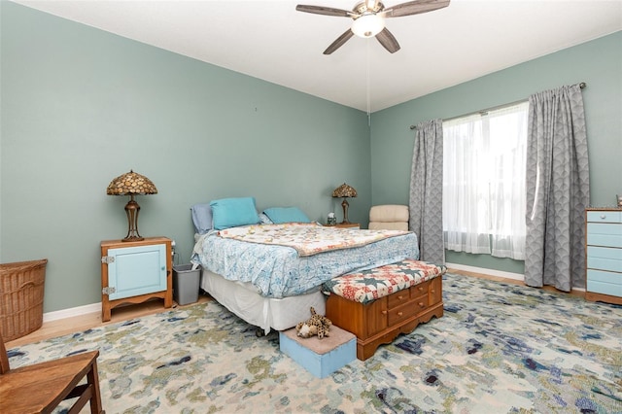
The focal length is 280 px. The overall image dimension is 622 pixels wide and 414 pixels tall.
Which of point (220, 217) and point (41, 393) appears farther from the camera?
point (220, 217)

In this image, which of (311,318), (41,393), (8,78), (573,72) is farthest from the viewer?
(573,72)

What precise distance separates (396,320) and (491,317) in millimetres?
1086

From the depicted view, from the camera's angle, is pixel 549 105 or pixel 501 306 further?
pixel 549 105

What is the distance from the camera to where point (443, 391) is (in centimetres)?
155

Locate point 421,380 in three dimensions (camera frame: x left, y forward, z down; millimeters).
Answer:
(-644, 1644, 1013)

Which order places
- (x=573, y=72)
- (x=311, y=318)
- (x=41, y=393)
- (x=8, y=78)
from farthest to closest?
(x=573, y=72), (x=8, y=78), (x=311, y=318), (x=41, y=393)

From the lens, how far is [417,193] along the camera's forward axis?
4758 millimetres

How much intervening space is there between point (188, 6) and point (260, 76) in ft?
4.93

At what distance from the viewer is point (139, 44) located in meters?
3.13

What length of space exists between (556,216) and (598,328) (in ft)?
4.97

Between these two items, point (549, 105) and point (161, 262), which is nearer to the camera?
point (161, 262)

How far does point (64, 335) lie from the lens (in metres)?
2.28

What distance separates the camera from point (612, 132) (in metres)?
3.07

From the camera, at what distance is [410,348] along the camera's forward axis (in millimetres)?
2010

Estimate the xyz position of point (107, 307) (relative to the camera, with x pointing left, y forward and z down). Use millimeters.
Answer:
(1849, 2557, 914)

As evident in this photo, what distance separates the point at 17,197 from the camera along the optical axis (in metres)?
2.51

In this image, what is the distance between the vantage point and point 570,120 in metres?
3.26

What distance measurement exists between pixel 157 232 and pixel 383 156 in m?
4.06

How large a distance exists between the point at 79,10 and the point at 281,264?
3.05 meters

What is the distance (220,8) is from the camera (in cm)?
259

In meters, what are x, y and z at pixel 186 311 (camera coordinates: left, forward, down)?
(1.24, 2.80, 1.04)

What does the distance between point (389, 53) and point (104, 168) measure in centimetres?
346
